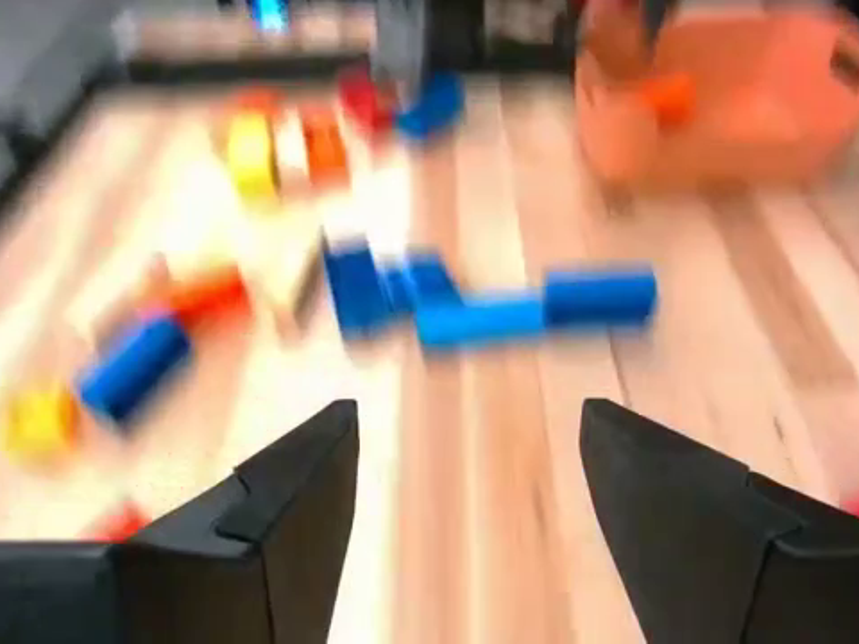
In this image, the blue block at (153, 347) sits on the gripper's left.
Along where the gripper points, the separation between its tips and the blue block at (153, 347) is 20.6 centimetres.
